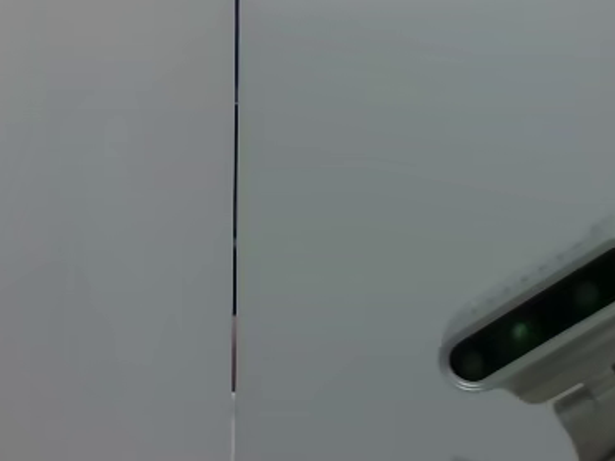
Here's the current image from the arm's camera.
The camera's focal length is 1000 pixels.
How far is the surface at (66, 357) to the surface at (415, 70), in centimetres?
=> ~42.4 cm
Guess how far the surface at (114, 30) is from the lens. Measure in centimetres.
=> ~76.5 cm
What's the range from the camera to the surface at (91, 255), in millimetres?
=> ~706 mm
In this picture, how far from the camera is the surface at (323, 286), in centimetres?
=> ~90.4 cm
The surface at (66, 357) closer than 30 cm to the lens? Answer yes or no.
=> No
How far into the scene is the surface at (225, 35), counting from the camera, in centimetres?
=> ~96.7 cm
